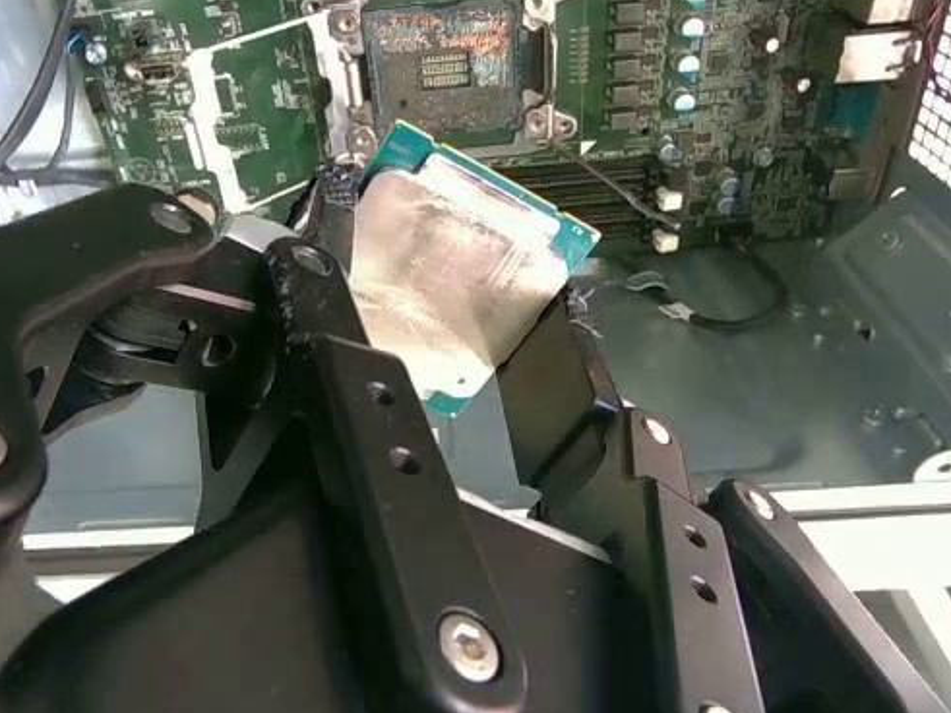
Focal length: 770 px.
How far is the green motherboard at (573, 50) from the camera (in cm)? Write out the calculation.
Physical size ≈ 29.7 cm
Edge pixels: (88, 50), (907, 50)
Size in the image = 907 - 88 = 819 px
Distance = focal length · physical size / size in the image = 770 · 29.7 / 819 = 27.9 cm
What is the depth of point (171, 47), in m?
0.296
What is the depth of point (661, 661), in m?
0.072
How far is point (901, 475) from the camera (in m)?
0.219
